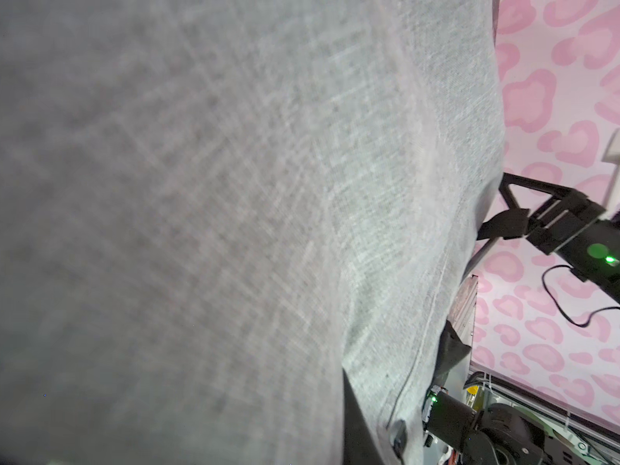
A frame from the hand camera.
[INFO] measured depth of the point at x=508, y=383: 67 cm
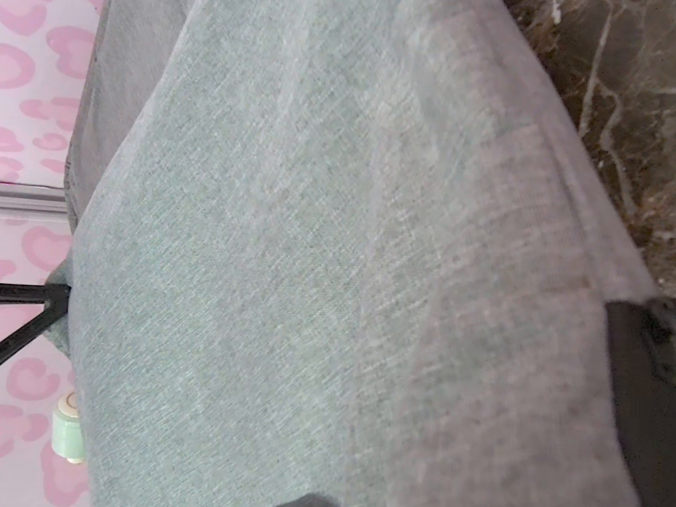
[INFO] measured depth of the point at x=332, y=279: 15 cm
